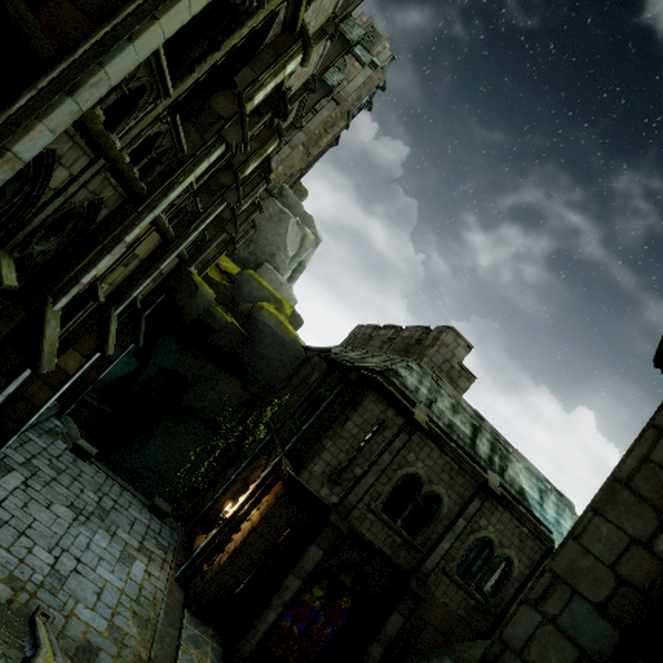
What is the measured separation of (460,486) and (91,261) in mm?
13741

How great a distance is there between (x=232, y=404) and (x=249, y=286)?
7832 millimetres

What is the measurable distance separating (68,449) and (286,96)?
52.0 feet

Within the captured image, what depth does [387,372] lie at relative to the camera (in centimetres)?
1708

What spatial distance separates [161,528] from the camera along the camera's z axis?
20.5m

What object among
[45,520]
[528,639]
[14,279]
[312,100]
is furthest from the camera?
[312,100]

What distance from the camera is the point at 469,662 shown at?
50.8ft

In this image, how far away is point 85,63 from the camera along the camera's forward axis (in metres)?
5.61

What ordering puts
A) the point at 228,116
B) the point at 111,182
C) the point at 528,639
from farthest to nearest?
the point at 228,116, the point at 111,182, the point at 528,639

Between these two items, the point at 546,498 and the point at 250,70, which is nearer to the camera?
the point at 250,70

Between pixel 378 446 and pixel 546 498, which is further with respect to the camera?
pixel 546 498

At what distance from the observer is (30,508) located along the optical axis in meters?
15.3

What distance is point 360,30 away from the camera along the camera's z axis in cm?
3083

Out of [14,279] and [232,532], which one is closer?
[14,279]

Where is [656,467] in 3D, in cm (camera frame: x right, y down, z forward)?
(310, 130, 453)

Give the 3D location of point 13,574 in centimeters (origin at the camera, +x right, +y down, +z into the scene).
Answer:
(-764, 586, 1252)

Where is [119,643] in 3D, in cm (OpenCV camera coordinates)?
(-538, 799, 1311)

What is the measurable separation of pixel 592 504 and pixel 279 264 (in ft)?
113

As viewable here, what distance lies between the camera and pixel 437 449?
56.8ft

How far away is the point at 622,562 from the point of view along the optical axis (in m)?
4.29

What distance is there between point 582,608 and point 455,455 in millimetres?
13422

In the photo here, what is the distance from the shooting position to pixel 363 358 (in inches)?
892

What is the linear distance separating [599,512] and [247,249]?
3485 cm
